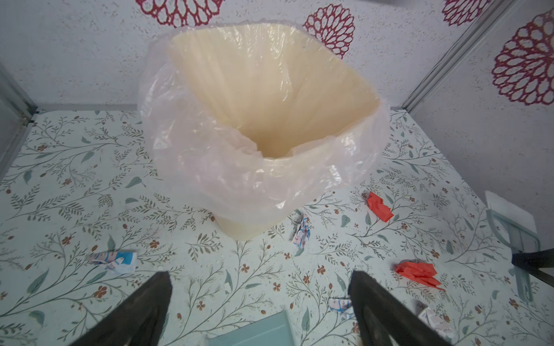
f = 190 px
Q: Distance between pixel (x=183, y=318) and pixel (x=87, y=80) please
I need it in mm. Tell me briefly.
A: Somewhere around 542 mm.
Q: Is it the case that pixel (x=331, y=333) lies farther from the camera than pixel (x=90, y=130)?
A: no
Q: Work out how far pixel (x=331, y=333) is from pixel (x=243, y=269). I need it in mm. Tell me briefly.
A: Looks like 174 mm.
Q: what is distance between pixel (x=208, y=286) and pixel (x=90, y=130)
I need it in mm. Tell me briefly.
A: That's roughly 427 mm.
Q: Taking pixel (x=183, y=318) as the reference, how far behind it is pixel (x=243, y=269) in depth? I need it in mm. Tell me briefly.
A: 51 mm more distance.
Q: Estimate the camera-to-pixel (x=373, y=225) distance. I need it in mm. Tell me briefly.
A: That's 444 mm.
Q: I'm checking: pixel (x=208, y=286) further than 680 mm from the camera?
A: no
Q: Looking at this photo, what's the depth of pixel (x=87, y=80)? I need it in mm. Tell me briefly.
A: Pixel (x=87, y=80) sits about 470 mm away.
